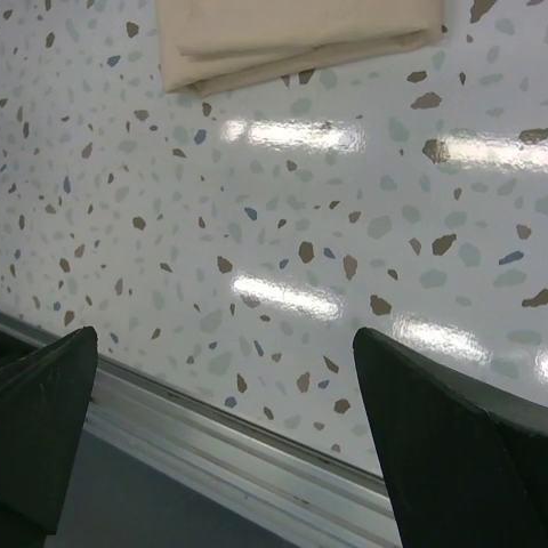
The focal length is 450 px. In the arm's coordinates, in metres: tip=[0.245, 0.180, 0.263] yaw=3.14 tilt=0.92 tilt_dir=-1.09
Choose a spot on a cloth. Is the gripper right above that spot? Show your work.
Cloth: pixel (218, 45)
Spot straight below the gripper: (390, 278)
Offset right in the picture ≈ -0.125 m
Offset up in the picture ≈ 0.187 m
Picture right, in the arm's axes = (cos(yaw), sin(yaw)) = (cos(3.14), sin(3.14)) = (-1.000, 0.002)
Picture up, in the arm's axes = (-sin(yaw), cos(yaw)) = (-0.002, -1.000)
Move = offset right * picture right + offset up * picture up = -0.125 * (-1.000, 0.002) + 0.187 * (-0.002, -1.000) = (0.125, -0.187) m
Goal = tip + move = (0.245, 0.180) + (0.125, -0.187) = (0.370, -0.007) m
Distance to move = sqrt(0.125^2 + (-0.187)^2) = 0.225 m
Lined up (within 0.02 m)? 0.225 >= 0.02, so no
